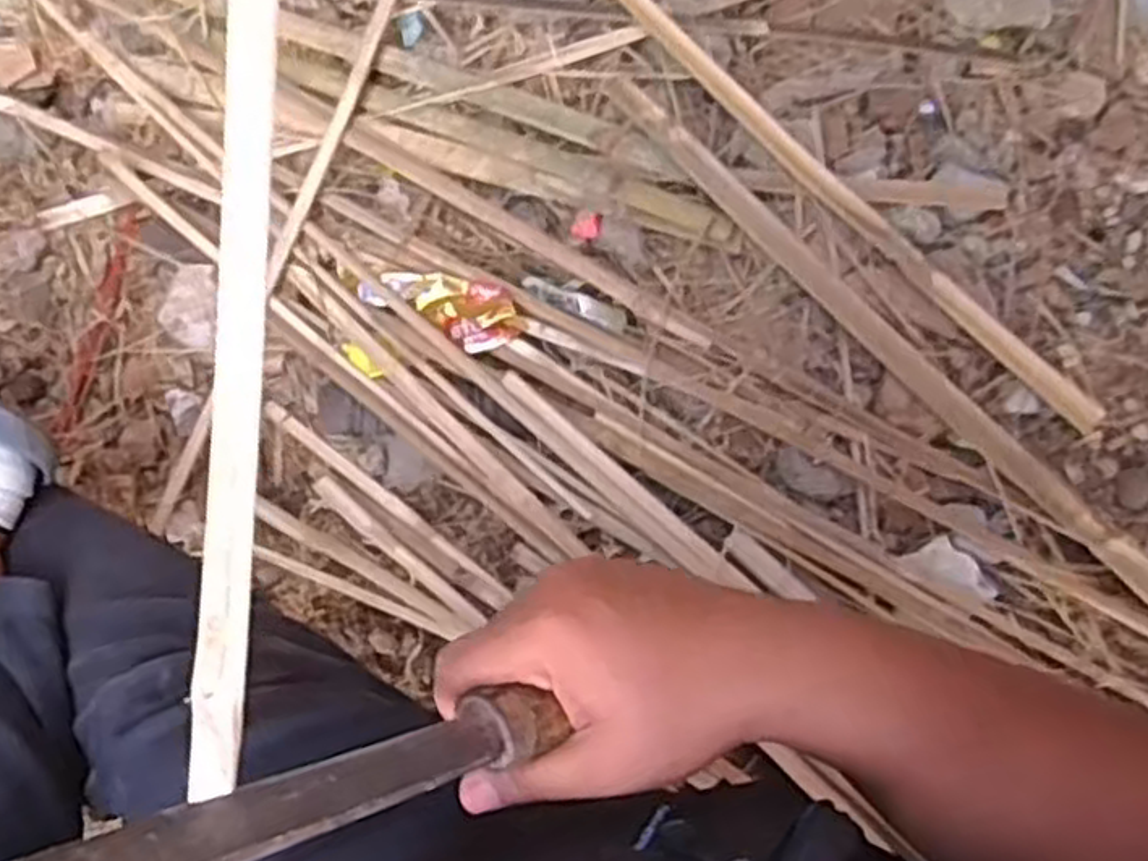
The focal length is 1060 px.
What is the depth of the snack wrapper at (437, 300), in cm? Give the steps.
Endpoints: (386, 273), (516, 338)
True size ≈ 12.1 cm
Size in the image = √((516 - 386)² + (338 - 273)²) = 145 px
Distance from the camera = focal length × true size / size in the image = 1060 × 12.1 / 145 = 88.5 cm
